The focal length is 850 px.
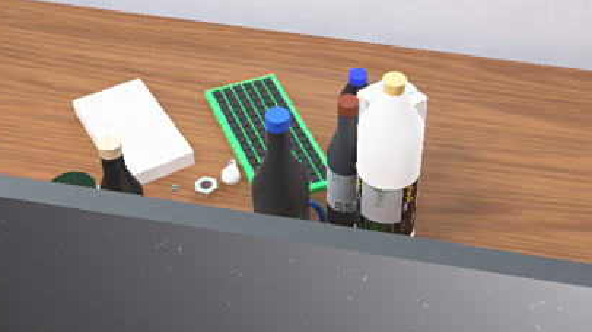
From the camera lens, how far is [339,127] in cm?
118.9

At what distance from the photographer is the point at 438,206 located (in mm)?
1336

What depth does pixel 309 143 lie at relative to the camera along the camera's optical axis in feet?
4.667

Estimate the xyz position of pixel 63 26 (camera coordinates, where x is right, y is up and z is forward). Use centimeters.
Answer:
(-45.6, 27.5, 170.7)

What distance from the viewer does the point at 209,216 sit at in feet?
1.893

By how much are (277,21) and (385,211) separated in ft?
2.215

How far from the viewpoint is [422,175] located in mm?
1386

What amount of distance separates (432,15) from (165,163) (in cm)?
60.6

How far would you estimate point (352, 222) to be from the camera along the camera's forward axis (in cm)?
129.5

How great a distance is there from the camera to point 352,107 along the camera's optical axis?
1.157 meters

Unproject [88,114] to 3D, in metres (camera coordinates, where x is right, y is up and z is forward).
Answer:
(-0.350, 0.088, 1.469)

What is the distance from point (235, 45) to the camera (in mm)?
1653

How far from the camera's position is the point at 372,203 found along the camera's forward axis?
3.854 feet

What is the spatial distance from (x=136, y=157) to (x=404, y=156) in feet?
1.595

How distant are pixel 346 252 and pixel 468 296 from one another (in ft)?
0.282

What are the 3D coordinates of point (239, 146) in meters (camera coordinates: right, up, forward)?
(-0.092, 0.033, 1.425)
